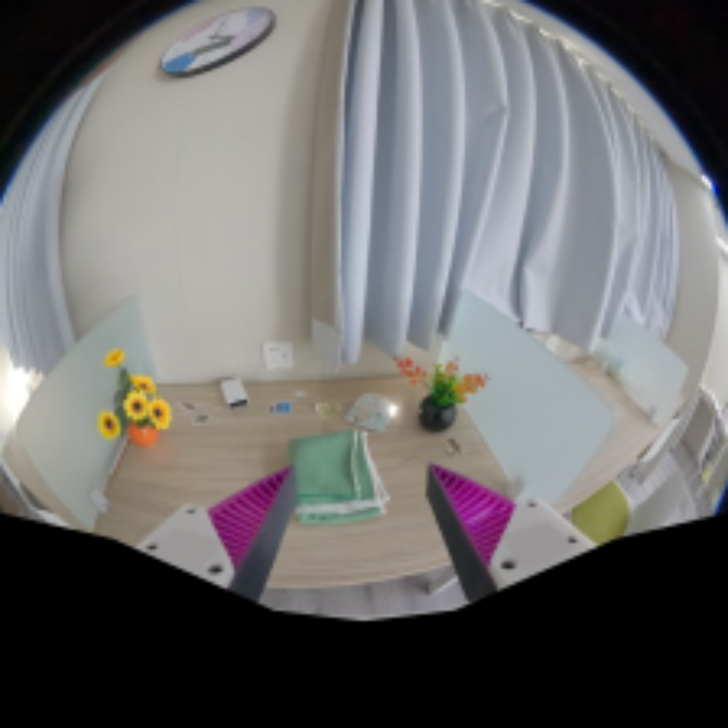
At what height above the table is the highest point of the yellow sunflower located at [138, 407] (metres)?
0.188
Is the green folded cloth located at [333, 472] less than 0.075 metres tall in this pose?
Yes
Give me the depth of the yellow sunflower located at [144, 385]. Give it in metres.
0.532
